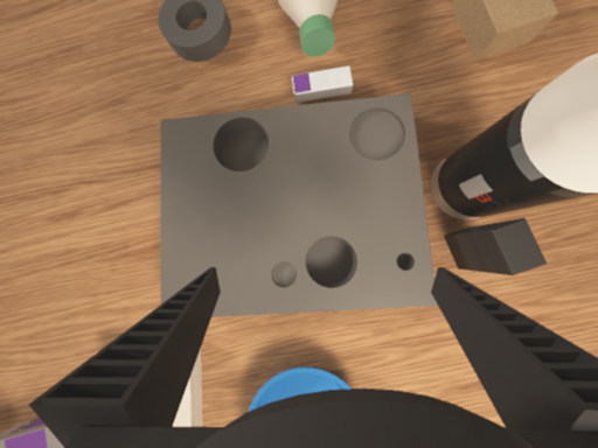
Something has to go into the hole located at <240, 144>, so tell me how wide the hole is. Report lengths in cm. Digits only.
4.8

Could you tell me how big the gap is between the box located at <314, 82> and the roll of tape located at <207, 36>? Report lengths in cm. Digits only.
8.5

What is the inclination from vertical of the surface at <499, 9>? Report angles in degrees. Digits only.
90

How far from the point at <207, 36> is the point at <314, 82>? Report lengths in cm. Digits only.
11.6

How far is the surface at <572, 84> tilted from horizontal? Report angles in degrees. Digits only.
63

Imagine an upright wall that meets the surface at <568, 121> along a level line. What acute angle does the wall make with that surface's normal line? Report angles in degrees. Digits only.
63

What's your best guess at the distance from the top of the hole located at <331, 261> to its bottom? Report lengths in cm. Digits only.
2.4

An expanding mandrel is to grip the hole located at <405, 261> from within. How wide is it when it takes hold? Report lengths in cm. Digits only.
1.4

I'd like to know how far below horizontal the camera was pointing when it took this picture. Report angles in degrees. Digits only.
82

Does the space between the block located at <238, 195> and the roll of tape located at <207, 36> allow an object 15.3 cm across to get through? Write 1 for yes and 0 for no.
0

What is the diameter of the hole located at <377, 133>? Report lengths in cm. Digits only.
4.5

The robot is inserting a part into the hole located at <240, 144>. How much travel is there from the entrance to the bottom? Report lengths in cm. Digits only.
2.0

